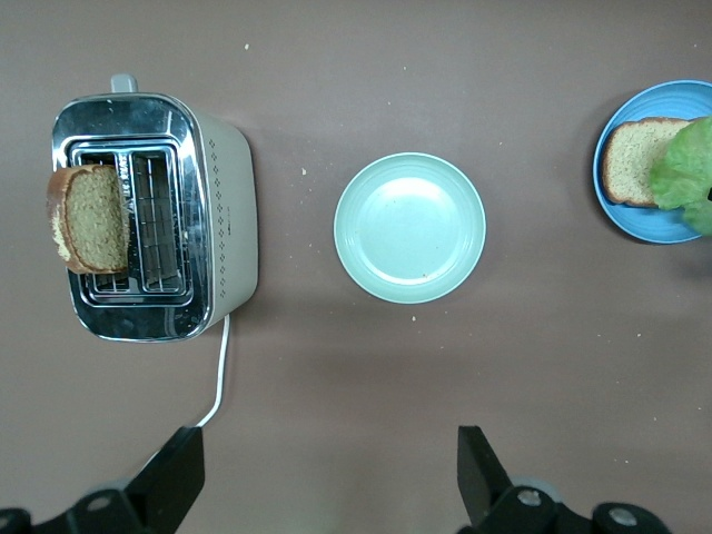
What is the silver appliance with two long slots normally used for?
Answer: Toasting bread
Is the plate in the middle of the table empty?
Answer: Yes, the middle plate is empty.
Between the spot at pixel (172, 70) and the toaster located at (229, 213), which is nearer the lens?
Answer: toaster located at (229, 213)
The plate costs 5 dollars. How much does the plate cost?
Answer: 5 dollars
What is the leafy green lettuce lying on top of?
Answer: The lettuce is on a slice of bread.
